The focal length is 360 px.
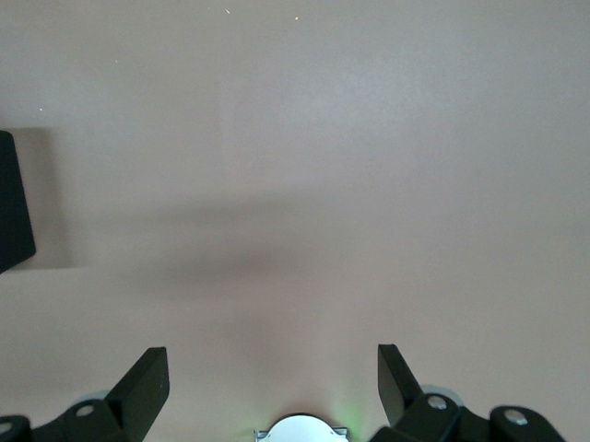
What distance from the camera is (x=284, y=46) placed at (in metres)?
0.566

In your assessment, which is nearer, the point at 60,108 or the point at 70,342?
the point at 60,108

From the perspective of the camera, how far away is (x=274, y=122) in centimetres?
59.3

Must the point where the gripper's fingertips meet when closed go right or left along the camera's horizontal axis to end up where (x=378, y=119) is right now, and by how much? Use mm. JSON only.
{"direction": "right", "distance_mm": 145}

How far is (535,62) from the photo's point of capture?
562 millimetres

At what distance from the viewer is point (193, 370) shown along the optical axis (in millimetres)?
705

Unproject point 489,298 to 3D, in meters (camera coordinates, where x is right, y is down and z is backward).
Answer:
(0.355, 0.141, -0.653)

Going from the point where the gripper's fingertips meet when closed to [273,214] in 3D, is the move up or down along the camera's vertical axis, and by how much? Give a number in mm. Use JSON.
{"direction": "up", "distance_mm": 74}

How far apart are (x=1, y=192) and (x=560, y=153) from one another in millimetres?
915

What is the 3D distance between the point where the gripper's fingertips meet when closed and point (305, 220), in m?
0.471

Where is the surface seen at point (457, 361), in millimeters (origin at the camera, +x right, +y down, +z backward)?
(310, 269, -684)

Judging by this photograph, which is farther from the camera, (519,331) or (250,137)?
(519,331)

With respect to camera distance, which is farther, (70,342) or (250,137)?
(70,342)

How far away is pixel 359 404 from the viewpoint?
0.713 metres

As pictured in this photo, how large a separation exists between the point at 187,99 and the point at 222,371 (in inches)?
20.20

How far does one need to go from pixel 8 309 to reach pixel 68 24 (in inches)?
21.12

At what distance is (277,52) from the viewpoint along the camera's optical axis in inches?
22.35

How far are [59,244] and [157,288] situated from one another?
0.195 meters

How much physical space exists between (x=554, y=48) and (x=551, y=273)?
1.245 ft

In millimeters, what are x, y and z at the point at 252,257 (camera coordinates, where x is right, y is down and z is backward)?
(-82, 63, -647)

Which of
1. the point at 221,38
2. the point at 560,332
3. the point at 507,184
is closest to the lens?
the point at 221,38

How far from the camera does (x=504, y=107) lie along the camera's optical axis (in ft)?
1.897

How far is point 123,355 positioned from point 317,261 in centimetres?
42.9

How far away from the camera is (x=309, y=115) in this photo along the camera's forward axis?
589 millimetres

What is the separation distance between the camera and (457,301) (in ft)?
2.154

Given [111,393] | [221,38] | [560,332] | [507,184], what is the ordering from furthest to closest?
[560,332] > [507,184] > [221,38] > [111,393]

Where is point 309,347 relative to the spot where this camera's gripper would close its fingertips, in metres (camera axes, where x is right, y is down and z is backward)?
(0.034, 0.182, -0.522)
